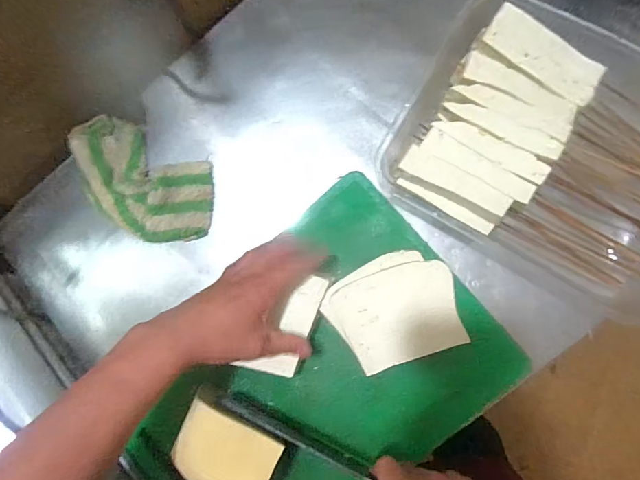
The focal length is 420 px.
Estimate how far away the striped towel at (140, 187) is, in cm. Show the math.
Opposite edges: (68, 145), (212, 219)
True size ≈ 21.7 cm
Size in the image = √((212 - 68)² + (219 - 145)²) = 162 px
Distance from the camera = focal length × true size / size in the image = 420 × 21.7 / 162 = 56.3 cm
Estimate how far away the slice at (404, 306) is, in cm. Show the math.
Opposite edges: (322, 314), (451, 271)
True size ≈ 14.9 cm
Size in the image = √((451 - 322)² + (314 - 271)²) = 136 px
Distance from the camera = focal length × true size / size in the image = 420 × 14.9 / 136 = 46.0 cm
